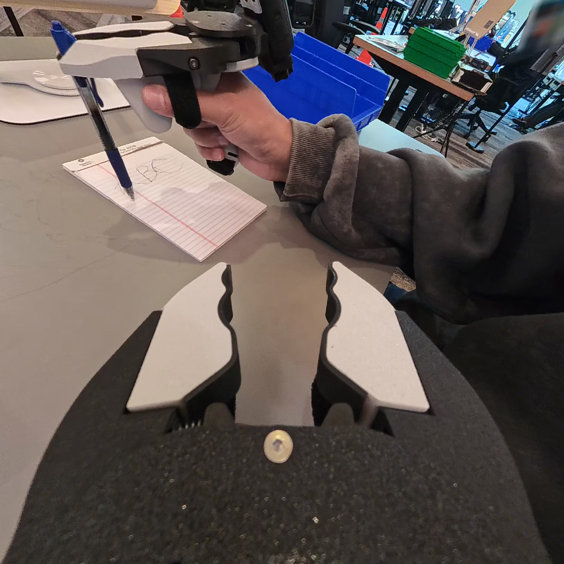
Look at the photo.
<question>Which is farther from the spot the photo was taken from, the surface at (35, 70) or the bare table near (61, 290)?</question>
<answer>The surface at (35, 70).</answer>
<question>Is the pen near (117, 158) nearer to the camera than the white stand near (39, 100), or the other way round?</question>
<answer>The nearer one is the pen.</answer>
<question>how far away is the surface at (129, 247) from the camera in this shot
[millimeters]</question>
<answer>That's 240 millimeters.</answer>
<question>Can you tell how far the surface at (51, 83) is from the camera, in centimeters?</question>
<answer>34.5 centimeters or so.</answer>
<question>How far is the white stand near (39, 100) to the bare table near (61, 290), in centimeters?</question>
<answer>Looks like 32.4 centimeters.</answer>
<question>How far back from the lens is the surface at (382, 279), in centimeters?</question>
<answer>Depth: 30.4 centimeters.</answer>
